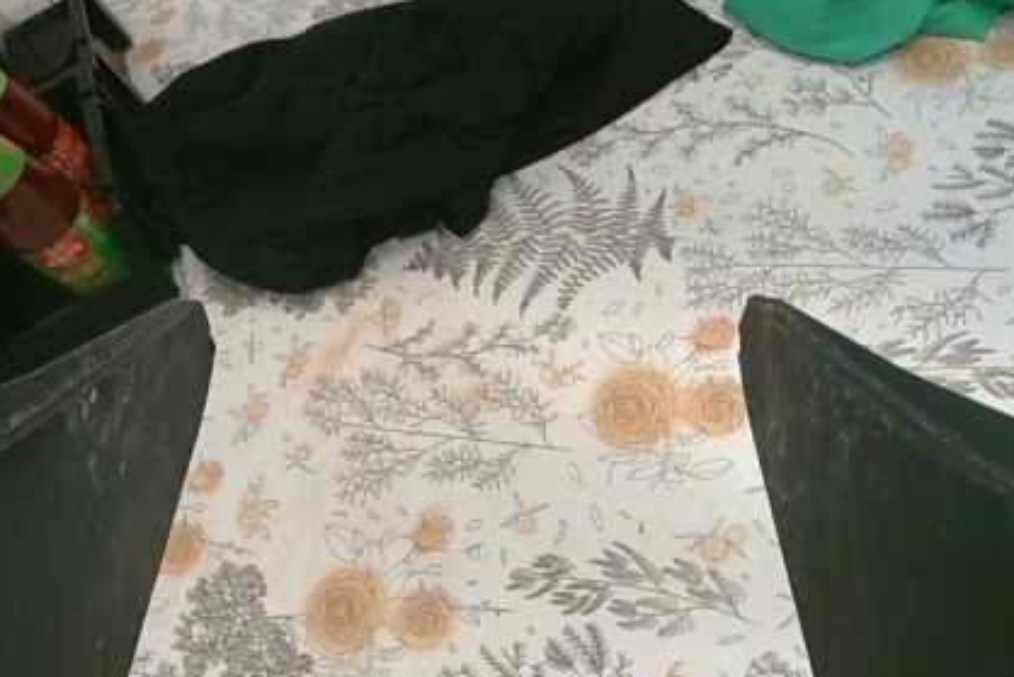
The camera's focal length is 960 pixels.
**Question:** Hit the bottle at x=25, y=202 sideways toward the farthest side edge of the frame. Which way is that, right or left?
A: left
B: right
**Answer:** B: right

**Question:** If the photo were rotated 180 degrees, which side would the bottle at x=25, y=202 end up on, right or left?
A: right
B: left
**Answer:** A: right

